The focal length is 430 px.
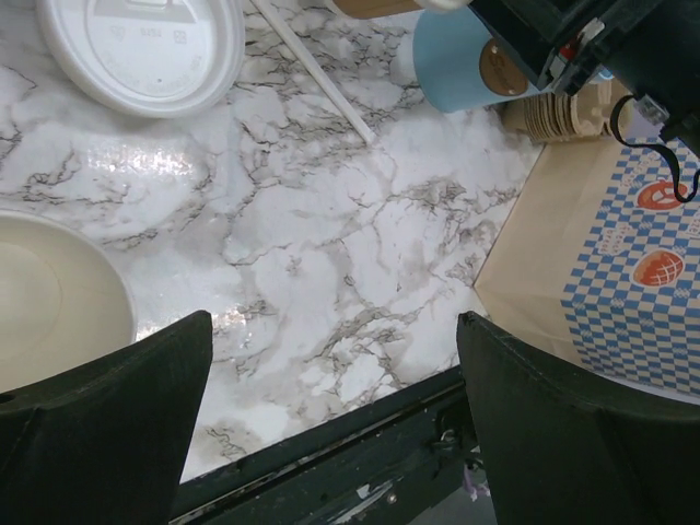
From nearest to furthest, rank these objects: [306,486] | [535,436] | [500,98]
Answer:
[535,436]
[306,486]
[500,98]

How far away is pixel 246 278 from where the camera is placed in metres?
0.312

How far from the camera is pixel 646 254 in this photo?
442 mm

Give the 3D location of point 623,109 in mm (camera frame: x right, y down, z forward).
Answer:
(369, -215, 576)

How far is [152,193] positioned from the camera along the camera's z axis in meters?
0.262

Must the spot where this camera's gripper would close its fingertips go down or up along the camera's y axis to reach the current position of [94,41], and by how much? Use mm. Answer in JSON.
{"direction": "up", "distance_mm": 128}

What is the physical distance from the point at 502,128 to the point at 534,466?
1.736 feet

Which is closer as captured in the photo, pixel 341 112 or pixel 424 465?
pixel 341 112

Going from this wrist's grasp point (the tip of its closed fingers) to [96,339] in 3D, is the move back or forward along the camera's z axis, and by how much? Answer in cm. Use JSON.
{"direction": "forward", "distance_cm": 4.4}

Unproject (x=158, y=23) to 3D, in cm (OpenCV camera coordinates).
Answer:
(-10.1, -12.7, 22.0)

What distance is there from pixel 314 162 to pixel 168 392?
10.27 inches

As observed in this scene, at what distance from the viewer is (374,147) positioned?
390 mm

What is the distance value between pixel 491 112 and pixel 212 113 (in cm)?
36.6

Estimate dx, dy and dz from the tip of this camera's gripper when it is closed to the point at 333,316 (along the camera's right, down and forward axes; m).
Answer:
(-0.011, 0.024, 0.224)

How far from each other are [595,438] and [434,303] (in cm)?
41.3

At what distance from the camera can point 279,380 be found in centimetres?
34.0

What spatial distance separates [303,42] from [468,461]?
1.640 feet

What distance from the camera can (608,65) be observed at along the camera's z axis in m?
0.227

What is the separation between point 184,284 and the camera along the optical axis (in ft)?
0.922

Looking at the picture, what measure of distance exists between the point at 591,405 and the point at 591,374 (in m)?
0.024

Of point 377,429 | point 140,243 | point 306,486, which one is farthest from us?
point 377,429

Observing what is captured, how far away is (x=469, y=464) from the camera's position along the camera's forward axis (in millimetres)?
539

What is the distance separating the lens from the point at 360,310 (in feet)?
1.295

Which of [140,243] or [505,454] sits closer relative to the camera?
[505,454]

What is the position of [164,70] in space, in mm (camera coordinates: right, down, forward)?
(-101, -106, 227)

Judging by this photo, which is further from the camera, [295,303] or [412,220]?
[412,220]

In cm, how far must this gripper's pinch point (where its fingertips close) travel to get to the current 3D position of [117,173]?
18.0
